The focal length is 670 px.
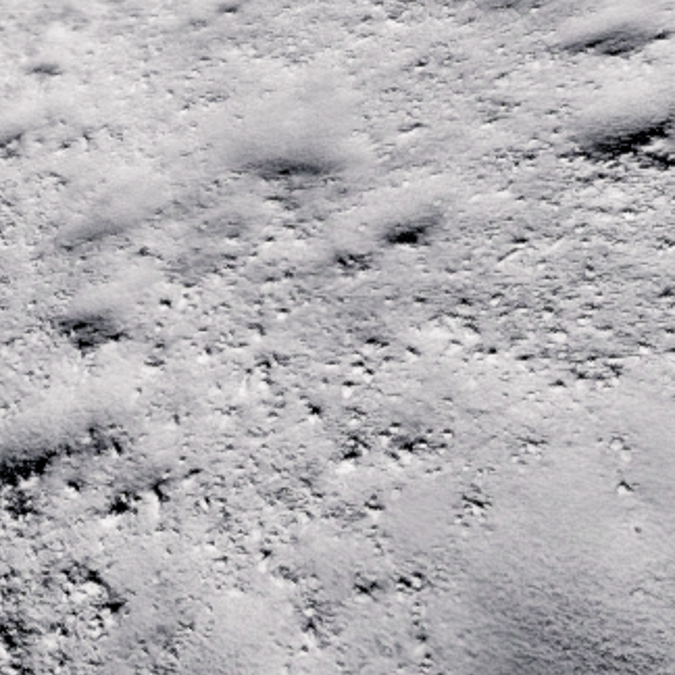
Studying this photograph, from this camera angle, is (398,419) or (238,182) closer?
(398,419)

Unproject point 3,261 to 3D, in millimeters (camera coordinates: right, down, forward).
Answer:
(-2967, -684, 5565)

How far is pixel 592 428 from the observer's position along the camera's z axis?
3.05 m

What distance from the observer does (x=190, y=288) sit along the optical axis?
4.50 metres

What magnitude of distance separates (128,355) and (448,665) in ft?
8.72

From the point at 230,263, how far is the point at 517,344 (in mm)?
2050

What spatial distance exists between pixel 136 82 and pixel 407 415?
4950 millimetres

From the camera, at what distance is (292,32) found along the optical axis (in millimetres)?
6251

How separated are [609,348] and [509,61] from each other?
8.78 ft

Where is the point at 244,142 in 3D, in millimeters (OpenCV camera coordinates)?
(-811, -1679, 5509)

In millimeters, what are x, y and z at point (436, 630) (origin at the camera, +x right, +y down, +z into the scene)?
(359, 1108, 2723)

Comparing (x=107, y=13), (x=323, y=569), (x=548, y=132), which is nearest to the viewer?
(x=323, y=569)

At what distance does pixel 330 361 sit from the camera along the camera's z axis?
3726mm

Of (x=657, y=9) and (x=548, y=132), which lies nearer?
(x=548, y=132)

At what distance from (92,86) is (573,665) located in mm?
6579

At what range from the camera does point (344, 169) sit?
4806 mm

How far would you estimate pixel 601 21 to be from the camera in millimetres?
4805

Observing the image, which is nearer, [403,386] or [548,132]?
[403,386]

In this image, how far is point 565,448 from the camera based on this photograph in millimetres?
3028

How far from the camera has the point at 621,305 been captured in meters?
3.39

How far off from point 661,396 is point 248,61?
482 cm

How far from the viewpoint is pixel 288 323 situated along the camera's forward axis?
13.1 ft

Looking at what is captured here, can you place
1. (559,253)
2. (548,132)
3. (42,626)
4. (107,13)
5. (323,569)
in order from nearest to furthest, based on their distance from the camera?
(323,569), (42,626), (559,253), (548,132), (107,13)
